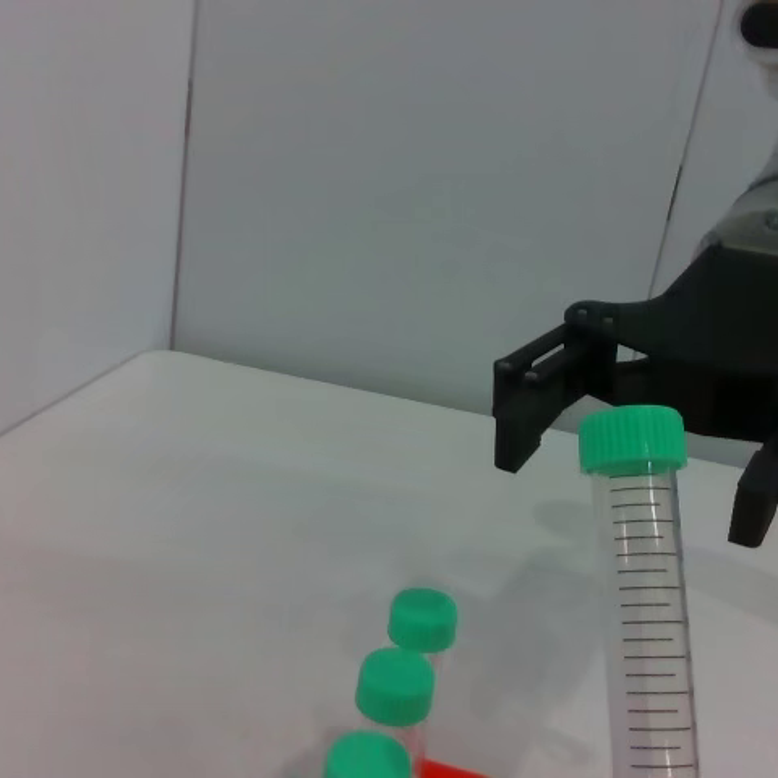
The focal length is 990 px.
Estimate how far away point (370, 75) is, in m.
0.77
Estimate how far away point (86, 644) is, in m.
0.44
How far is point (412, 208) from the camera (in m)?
0.80
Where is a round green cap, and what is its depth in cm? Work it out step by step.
Pixel: (422, 619)
Endpoints: (389, 620), (457, 620)
Span in pixels = 457 - 389 = 68 px
True span ~ 2.1 cm
Distance from the camera = focal length * true span / span in pixels = 990 * 2.1 / 68 = 30.6 cm
